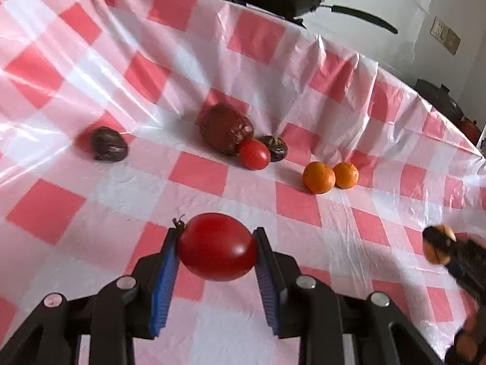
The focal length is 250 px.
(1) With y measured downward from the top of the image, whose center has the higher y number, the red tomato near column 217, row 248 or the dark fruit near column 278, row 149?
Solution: the red tomato
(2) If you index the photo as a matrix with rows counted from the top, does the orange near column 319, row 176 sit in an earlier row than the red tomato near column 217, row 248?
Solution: yes
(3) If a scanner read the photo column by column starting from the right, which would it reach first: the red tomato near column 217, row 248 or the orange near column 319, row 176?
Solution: the orange
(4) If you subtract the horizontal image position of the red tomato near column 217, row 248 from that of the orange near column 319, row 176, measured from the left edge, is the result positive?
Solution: yes
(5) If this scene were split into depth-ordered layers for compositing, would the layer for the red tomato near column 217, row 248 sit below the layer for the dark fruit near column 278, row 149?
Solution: no
